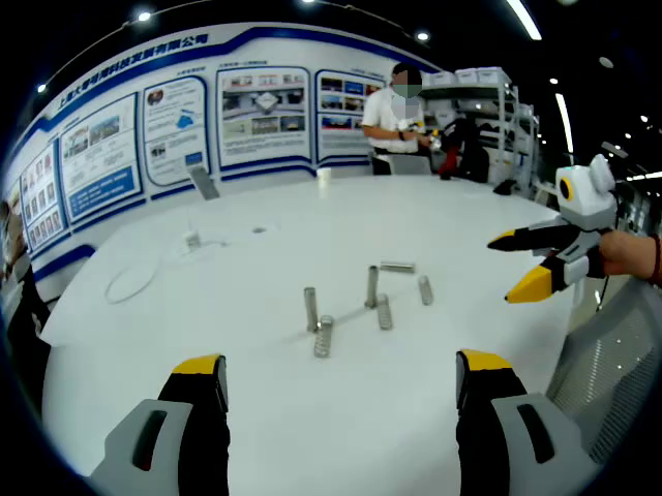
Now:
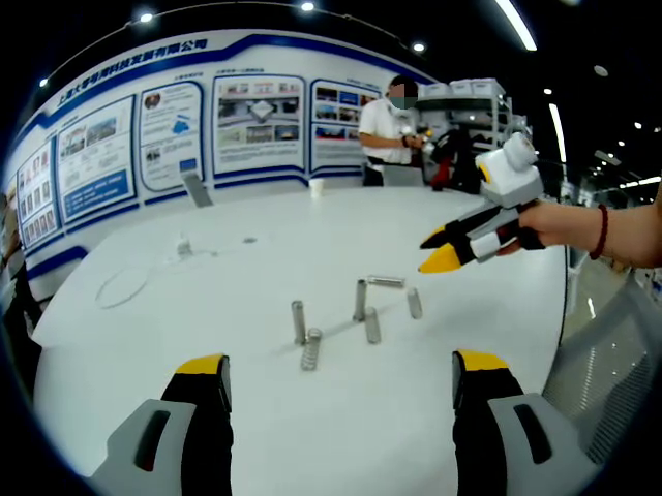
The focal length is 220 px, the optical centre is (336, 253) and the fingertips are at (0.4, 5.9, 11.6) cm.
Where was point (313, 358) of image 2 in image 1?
[325, 345]
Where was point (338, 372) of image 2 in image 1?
[350, 359]
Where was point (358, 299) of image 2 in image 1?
[370, 285]
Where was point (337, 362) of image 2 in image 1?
[350, 348]
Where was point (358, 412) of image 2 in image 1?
[370, 399]
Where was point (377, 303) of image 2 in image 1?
[388, 289]
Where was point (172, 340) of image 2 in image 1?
[180, 333]
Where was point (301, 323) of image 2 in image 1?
[313, 310]
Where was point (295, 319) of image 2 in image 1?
[307, 306]
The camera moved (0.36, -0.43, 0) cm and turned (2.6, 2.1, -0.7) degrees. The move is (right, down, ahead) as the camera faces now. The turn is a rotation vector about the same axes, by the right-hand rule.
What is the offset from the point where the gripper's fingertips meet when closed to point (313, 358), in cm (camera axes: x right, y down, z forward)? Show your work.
In image 1: (325, 345)
Lens distortion: small
Corrected for the turn = (325, 345) rotated by (-2.6, -2.1, 0.7) degrees = (315, 357)
Parallax in x = 315 - 313 = 2 px, too small to triangulate
Estimated depth ~ 21.5 cm
Right of the camera ~ -2.5 cm
Down from the camera ~ 11.2 cm
From the fingertips = (right, down, depth) - fingertips = (-2.5, 11.2, 21.5) - (0.4, 5.9, 11.6) = (-2.9, 5.3, 9.9) cm
Between the fingers? no
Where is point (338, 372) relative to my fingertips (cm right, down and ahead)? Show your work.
In image 1: (350, 359)
Lens distortion: small
Corrected for the turn = (350, 359) rotated by (-2.6, -2.1, 0.7) degrees = (341, 372)
Parallax in x = 341 - 338 = 3 px, too small to triangulate
Estimated depth ~ 20.0 cm
Right of the camera ~ 0.2 cm
Down from the camera ~ 12.1 cm
From the fingertips = (right, down, depth) - fingertips = (0.2, 12.1, 20.0) - (0.4, 5.9, 11.6) = (-0.2, 6.2, 8.4) cm
Between the fingers? no
